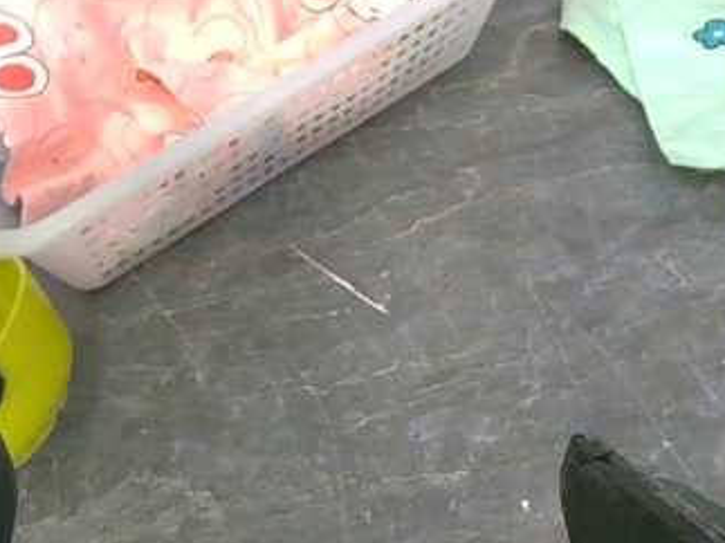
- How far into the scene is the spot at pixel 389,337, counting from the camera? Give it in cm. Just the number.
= 49.9
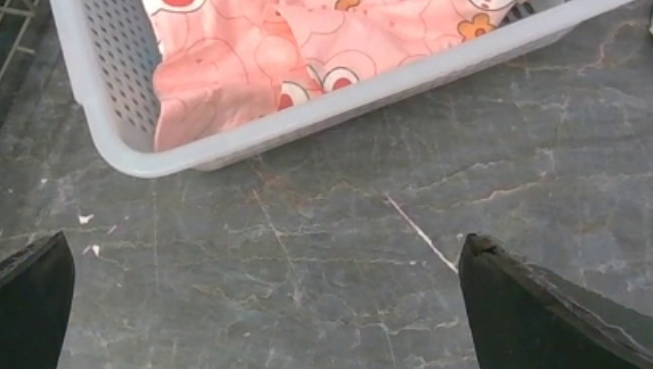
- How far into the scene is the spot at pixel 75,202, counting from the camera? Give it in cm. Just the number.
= 48.0
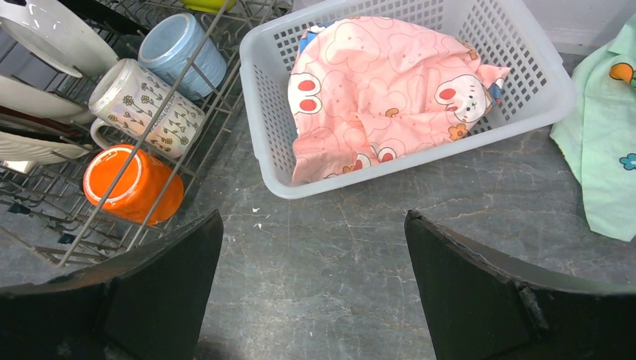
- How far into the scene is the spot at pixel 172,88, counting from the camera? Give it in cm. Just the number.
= 36.2
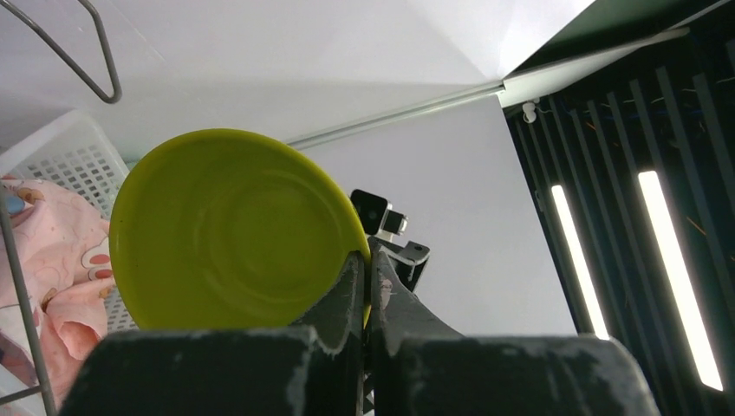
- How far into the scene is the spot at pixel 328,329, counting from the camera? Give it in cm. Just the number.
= 7.4
